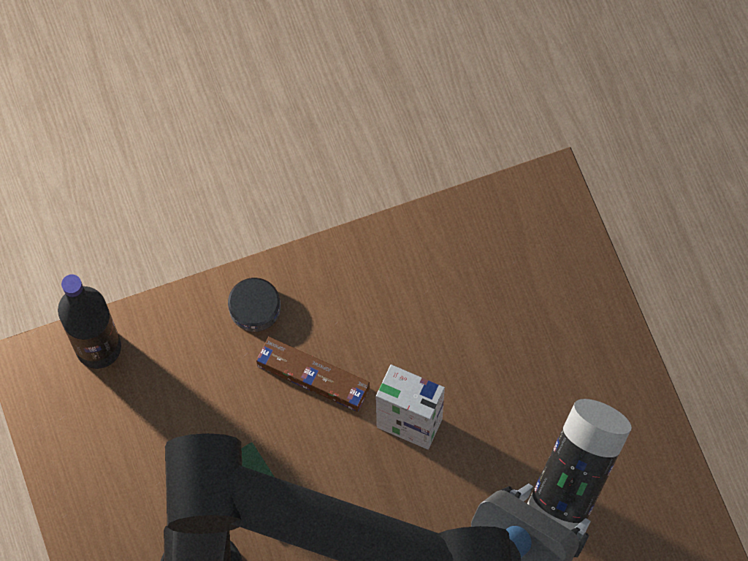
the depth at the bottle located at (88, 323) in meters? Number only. 3.21
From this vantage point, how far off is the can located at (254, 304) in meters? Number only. 3.39
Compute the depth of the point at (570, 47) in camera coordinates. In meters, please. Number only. 4.63
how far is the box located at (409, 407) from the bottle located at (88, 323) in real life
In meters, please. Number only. 0.51
